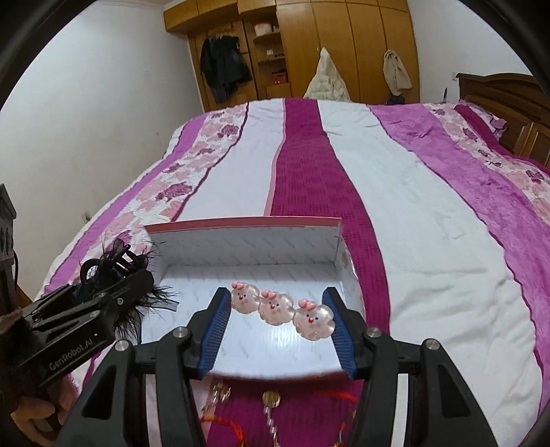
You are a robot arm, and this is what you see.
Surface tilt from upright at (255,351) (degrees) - 89 deg
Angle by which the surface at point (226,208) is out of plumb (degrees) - 90 deg
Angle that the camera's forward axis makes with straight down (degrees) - 53 deg
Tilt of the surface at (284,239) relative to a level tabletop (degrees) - 83 deg
